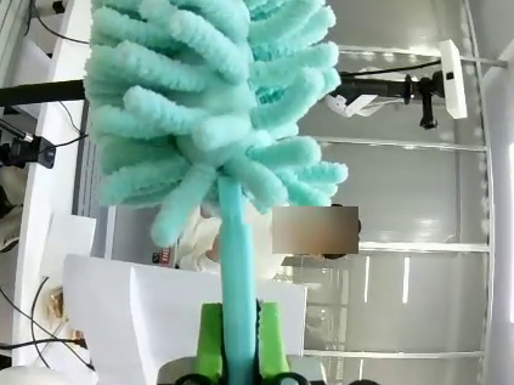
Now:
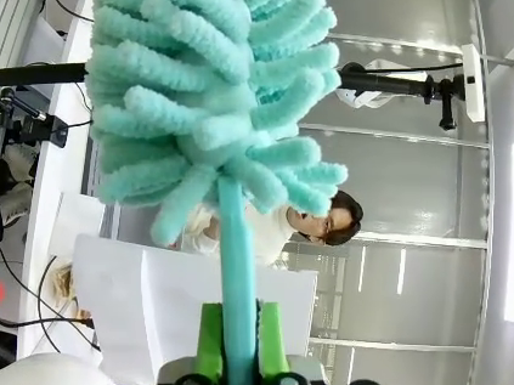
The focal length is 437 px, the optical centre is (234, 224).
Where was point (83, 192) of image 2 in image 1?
[73, 212]
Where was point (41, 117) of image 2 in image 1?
[28, 138]
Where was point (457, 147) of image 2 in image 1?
[454, 152]
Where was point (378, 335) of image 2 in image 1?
[384, 345]
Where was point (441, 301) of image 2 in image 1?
[446, 308]
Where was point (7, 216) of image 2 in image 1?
[4, 240]
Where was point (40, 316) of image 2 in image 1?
[34, 337]
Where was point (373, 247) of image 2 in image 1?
[376, 256]
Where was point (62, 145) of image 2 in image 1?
[50, 165]
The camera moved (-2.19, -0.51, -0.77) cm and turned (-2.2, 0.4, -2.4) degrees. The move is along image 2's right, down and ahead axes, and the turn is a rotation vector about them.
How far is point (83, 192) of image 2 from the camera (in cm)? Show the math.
Match in image 1: (73, 212)
Lens distortion: too large to triangulate
Depth ~ 85.3 cm
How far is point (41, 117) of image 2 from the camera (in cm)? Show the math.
Match in image 1: (28, 138)
Lens distortion: too large to triangulate
Depth ~ 71.3 cm
